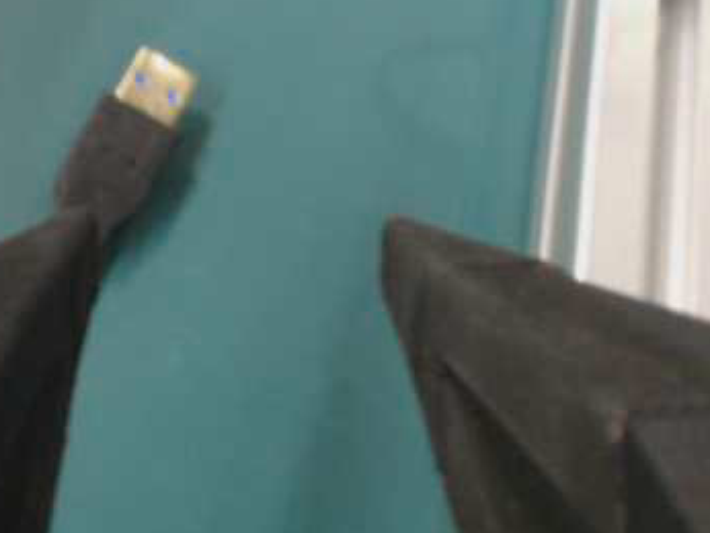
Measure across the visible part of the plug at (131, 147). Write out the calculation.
Actual size ≈ 1.5 cm
Endpoints: (87, 124), (165, 165)
Apparent size = sqrt((165 - 87)^2 + (165 - 124)^2) = 88 px
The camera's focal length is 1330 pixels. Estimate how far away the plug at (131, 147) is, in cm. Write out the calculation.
Distance from the camera = focal length * actual size / apparent size = 1330 * 1.5 / 88 = 22.7 cm
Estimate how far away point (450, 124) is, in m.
0.255
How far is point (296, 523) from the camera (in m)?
0.213
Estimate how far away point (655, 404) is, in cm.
8.2
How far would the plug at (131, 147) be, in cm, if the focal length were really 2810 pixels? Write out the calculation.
Distance from the camera = focal length * actual size / apparent size = 2810 * 1.5 / 88 = 47.9 cm
